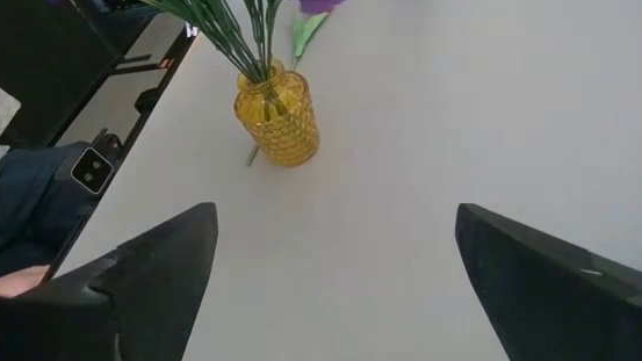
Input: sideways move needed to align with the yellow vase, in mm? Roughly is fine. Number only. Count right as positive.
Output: -39
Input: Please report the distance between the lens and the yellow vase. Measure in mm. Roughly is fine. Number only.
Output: 337
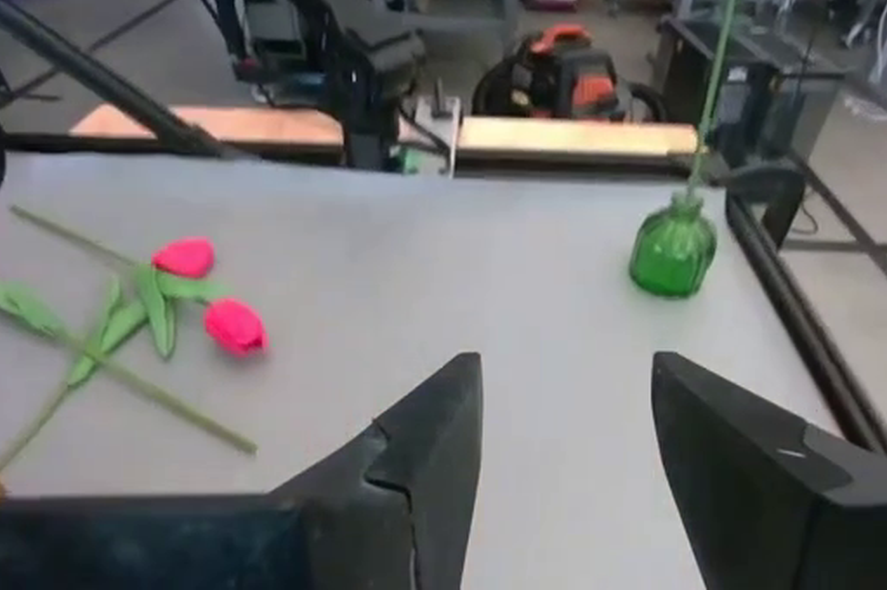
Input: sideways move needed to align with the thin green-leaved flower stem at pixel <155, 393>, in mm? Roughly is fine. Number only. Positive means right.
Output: -248
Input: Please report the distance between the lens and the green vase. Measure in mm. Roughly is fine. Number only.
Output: 453
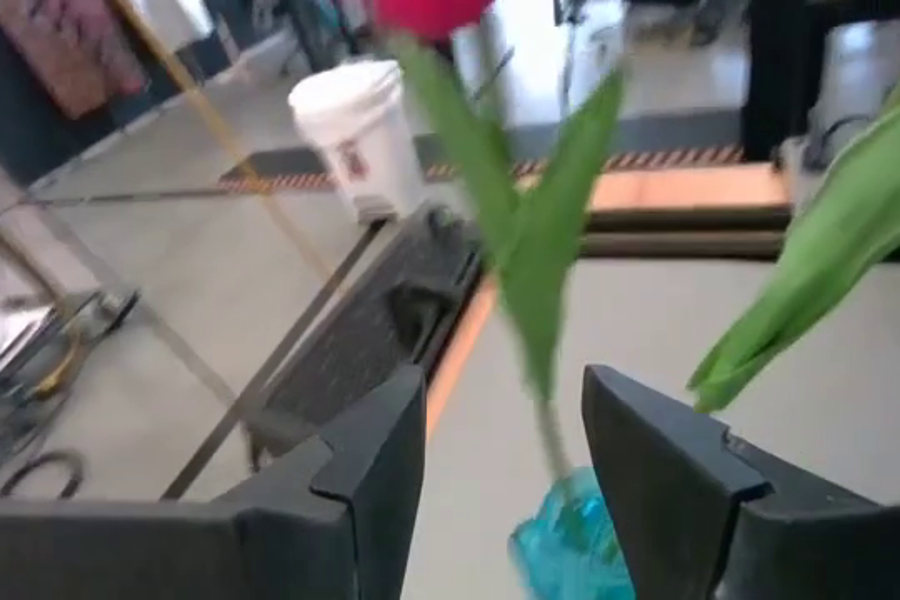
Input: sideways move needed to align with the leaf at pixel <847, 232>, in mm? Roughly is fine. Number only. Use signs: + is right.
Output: 78
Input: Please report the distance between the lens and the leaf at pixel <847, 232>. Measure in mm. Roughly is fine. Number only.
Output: 121
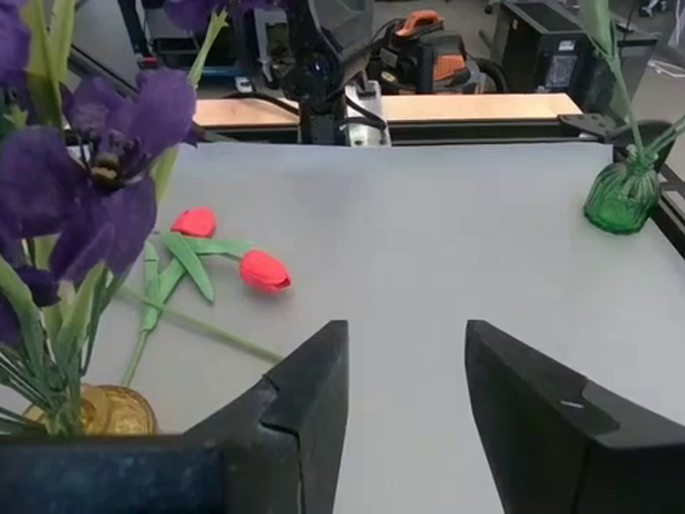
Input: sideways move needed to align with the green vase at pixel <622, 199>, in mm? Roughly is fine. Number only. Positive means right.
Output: 252
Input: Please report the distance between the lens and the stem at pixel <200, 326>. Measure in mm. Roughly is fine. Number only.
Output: 389
